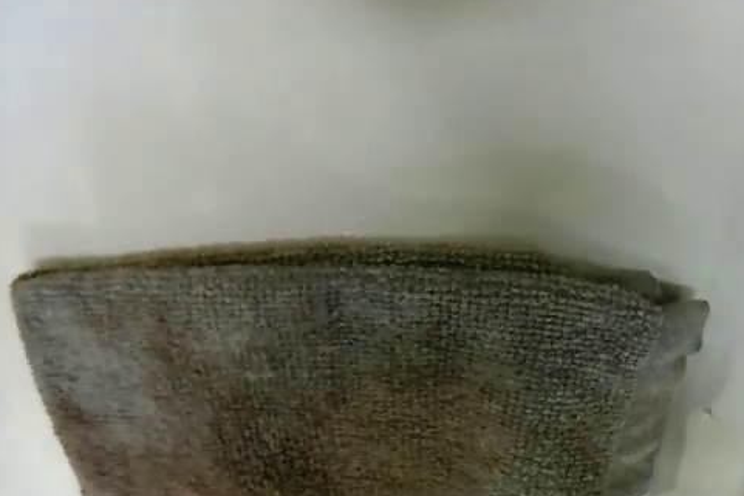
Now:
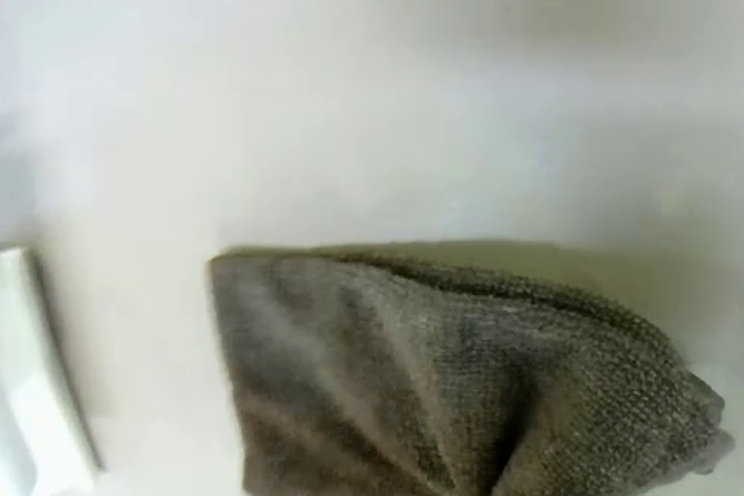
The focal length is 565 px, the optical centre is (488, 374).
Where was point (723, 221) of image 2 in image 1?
[691, 228]
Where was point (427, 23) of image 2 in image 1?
out of view
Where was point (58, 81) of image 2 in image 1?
out of view
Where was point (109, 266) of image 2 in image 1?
out of view
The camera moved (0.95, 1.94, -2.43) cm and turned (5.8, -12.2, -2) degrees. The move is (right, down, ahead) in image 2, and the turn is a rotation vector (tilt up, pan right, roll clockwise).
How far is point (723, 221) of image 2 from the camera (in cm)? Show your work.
Same point in image 1: (691, 228)
Lens distortion: too large to triangulate
Depth ≈ 12.7 cm
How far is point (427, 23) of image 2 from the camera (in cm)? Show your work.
Same point in image 1: out of view, so can't triangulate
Depth ≈ 11.6 cm
